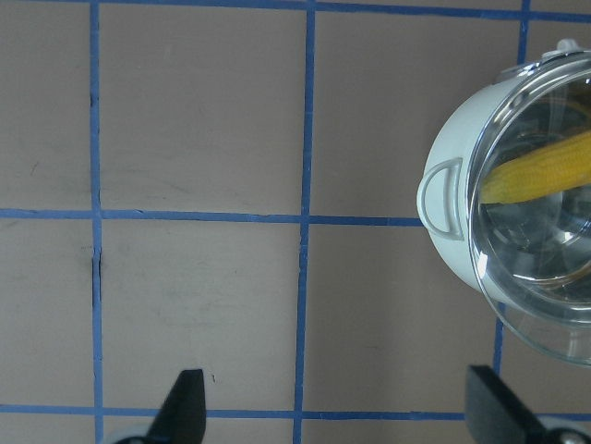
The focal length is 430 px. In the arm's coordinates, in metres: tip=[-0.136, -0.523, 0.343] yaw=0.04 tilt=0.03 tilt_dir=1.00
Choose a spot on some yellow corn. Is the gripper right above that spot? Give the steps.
Yellow corn: at (559, 166)
Where the gripper would land: (303, 248)
Error right in the image ≈ 0.241 m
Error up in the image ≈ 0.088 m
Image right, in the arm's axes = (cos(yaw), sin(yaw)) = (cos(0.04), sin(0.04)) = (0.999, 0.040)
Image up, in the arm's axes = (-sin(yaw), cos(yaw)) = (-0.040, 0.999)
Move = error right * image right + error up * image up = 0.241 * (0.999, 0.040) + 0.088 * (-0.040, 0.999) = (0.237, 0.098) m
Goal = tip + move = (-0.136, -0.523) + (0.237, 0.098) = (0.101, -0.425) m
Length of the move = sqrt(0.237^2 + 0.098^2) = 0.256 m
Lined up (within 0.02 m)? 0.256 >= 0.02, so no
